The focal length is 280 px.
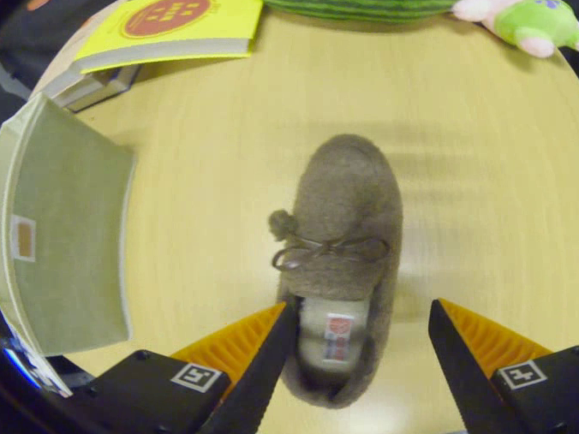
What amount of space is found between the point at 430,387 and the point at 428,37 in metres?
0.484

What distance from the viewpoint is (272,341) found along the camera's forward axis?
0.397 feet

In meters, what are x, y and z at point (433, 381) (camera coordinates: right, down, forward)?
(0.133, 0.201, 0.215)

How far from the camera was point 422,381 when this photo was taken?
218 millimetres

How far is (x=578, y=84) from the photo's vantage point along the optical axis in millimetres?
197

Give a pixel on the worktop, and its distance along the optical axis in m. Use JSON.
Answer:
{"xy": [487, 169], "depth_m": 0.228}

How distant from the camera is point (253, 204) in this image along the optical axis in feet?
0.915

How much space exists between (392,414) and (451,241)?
232 mm

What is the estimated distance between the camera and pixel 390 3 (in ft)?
0.715

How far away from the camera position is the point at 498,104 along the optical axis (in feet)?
0.756

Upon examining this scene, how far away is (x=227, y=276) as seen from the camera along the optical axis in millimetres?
277

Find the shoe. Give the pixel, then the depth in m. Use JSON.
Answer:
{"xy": [340, 228], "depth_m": 0.164}

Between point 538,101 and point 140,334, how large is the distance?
2.005ft

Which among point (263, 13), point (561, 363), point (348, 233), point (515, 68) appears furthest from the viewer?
point (263, 13)

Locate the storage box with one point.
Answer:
[59,246]

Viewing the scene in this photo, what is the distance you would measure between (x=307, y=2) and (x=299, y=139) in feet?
0.707

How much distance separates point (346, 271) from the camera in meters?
0.158

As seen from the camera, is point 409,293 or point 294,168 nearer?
point 409,293

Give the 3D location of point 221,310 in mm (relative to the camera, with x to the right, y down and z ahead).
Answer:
(-76, 110, 275)

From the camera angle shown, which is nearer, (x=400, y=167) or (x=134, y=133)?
(x=400, y=167)
